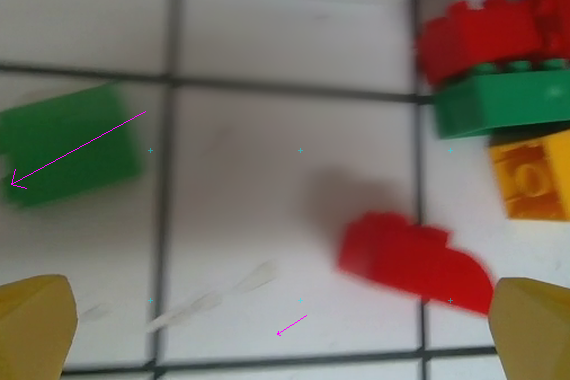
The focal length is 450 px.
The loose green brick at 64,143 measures 0.04 m across.
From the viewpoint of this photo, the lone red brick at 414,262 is 0.14 m away.
